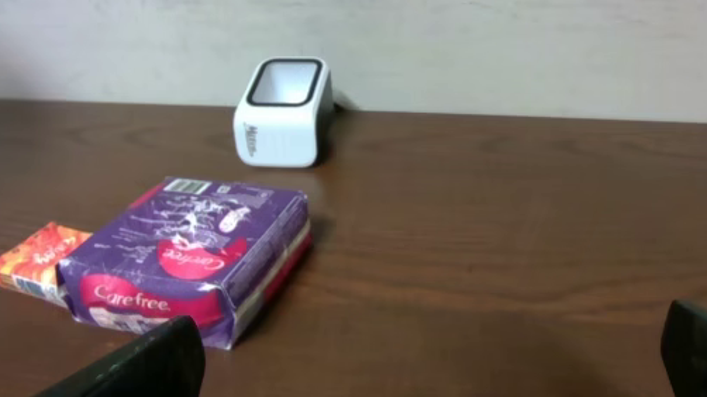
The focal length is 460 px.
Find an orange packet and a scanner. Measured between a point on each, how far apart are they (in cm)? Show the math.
Orange packet: at (37, 259), depth ≈ 31.5 cm
Scanner: at (283, 113), depth ≈ 46.1 cm
Difference across the image ≈ 17.9 cm
Depth difference = 46.1 − 31.5 = 14.6 cm
Distance = √(difference across the image² + depth difference²) = √(17.9² + 14.6²) = 23.1 cm
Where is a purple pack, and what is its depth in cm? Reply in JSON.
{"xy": [189, 263], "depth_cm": 27.5}
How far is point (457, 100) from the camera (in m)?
0.601
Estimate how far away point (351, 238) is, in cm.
38.7
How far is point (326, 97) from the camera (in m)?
0.507
